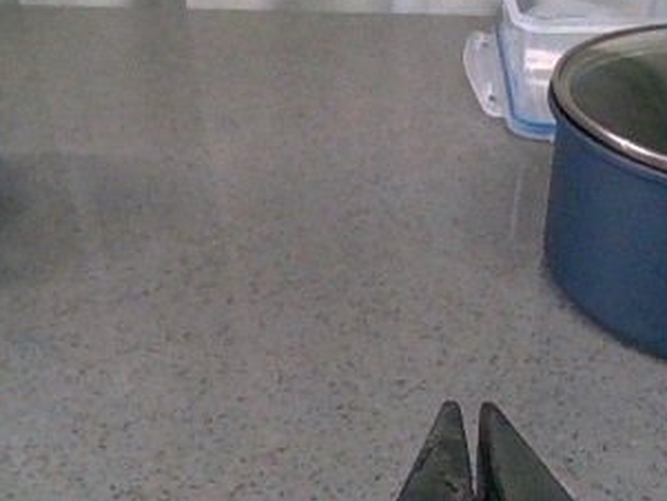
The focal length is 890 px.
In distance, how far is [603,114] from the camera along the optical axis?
0.338 metres

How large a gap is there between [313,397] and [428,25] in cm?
45.6

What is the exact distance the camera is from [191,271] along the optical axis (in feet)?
1.358

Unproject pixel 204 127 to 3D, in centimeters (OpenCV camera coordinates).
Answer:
(-8.0, -7.7, 55.4)

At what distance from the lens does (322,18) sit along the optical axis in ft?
2.406

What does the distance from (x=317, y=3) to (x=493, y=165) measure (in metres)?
0.329

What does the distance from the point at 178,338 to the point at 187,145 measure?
191mm

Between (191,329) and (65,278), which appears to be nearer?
(191,329)

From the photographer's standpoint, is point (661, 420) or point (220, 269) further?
point (220, 269)

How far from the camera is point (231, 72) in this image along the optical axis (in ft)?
2.078

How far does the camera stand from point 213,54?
666 millimetres

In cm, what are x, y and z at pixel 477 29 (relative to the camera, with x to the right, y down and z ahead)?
(11.7, -17.8, 70.5)

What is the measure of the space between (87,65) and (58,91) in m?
0.051

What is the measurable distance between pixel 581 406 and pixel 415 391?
6.3 cm

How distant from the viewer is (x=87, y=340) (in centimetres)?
37.2

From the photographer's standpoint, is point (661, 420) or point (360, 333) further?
point (360, 333)

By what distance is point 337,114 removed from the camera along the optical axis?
0.567m

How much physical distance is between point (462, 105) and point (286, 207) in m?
0.169

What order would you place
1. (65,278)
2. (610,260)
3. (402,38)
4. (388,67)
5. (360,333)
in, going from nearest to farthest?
(610,260)
(360,333)
(65,278)
(388,67)
(402,38)

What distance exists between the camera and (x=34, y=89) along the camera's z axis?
61.6 centimetres

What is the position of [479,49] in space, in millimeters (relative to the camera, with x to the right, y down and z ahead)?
(107, -147, 640)

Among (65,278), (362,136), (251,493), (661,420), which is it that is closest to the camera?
(251,493)

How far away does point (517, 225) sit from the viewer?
44.4 centimetres
